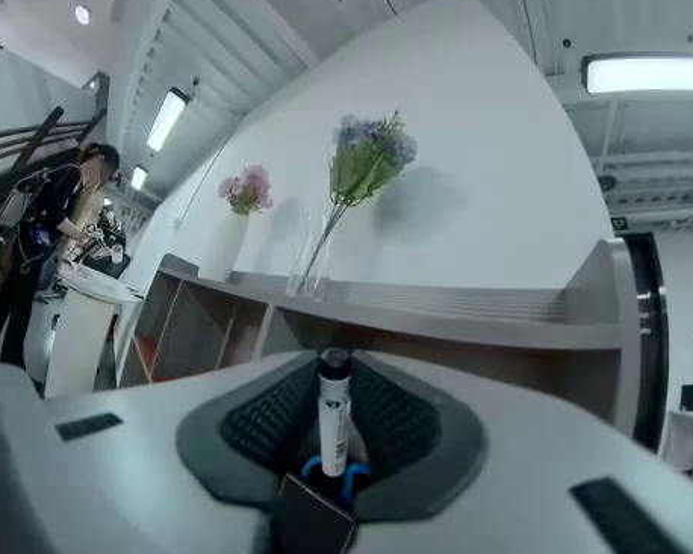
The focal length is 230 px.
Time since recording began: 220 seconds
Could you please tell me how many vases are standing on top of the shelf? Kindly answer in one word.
Two
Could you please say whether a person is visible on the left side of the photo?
Yes, a person is there.
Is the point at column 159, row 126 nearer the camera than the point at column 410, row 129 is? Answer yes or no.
no
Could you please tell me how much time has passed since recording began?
220 seconds
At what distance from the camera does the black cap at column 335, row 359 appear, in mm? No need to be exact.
109
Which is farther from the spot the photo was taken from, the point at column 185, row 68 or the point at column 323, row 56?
point at column 185, row 68
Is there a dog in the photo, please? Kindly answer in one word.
No
